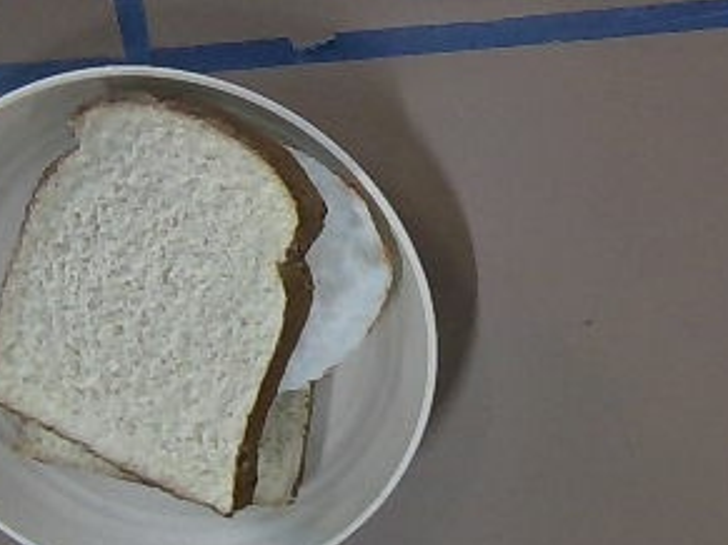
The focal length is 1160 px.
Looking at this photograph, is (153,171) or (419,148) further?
(419,148)

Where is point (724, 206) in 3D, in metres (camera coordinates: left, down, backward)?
(-0.127, -0.023, -0.399)

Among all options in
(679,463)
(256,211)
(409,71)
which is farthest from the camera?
(679,463)

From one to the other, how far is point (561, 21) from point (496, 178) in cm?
6.0

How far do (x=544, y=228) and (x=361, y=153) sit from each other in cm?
7.1

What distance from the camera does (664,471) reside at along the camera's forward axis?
434 millimetres

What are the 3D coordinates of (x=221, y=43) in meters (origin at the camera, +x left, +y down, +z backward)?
(0.049, -0.080, -0.415)

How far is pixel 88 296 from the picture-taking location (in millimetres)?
412

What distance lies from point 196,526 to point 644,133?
226 mm

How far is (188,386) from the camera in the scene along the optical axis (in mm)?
407

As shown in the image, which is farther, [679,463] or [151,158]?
[679,463]

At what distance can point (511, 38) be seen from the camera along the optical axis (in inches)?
15.53

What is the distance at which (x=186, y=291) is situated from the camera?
1.298 feet

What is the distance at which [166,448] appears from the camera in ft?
1.373

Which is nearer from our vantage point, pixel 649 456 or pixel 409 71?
pixel 409 71

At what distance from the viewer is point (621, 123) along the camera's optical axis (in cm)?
39.6

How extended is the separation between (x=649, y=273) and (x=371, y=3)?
0.137 metres

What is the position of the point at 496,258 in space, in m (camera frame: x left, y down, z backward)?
(-0.048, -0.005, -0.421)

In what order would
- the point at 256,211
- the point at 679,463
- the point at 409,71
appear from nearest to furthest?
the point at 256,211, the point at 409,71, the point at 679,463

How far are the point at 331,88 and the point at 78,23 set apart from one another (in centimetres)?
9.1

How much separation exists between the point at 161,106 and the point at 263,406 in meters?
0.105

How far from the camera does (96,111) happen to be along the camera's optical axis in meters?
0.390

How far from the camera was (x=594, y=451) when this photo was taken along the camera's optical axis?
43.7 centimetres
